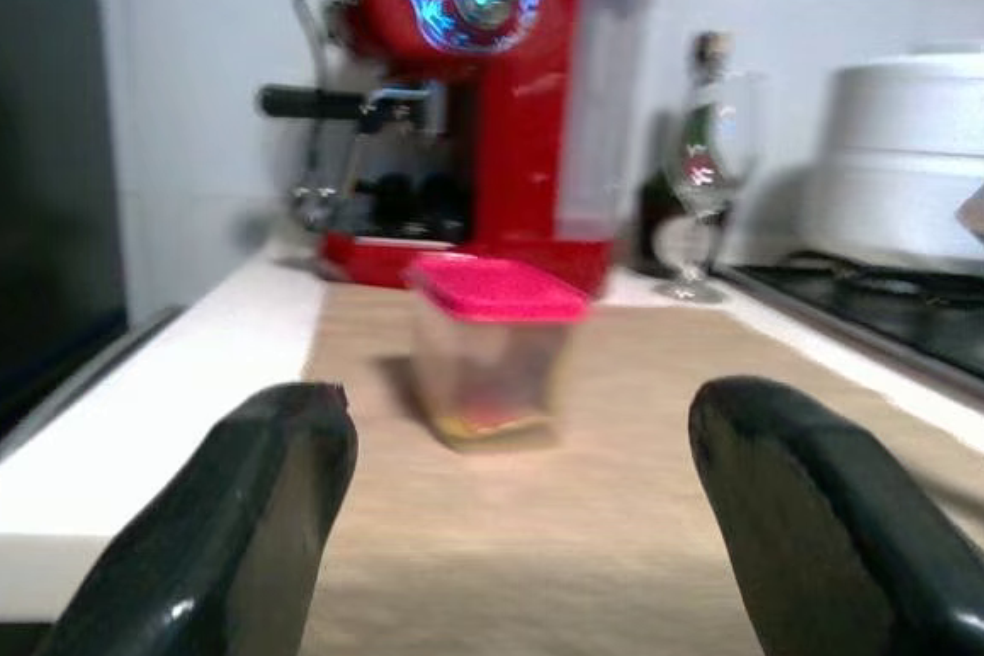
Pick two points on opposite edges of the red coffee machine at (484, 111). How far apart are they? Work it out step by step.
Actual span ≈ 30.7 cm
Edges: (261, 92), (630, 124)
Span in the image = sqrt((630 - 261)^2 + (124 - 92)^2) = 370 px
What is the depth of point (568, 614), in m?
0.23
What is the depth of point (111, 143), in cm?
64.9
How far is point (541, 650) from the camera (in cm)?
23.1
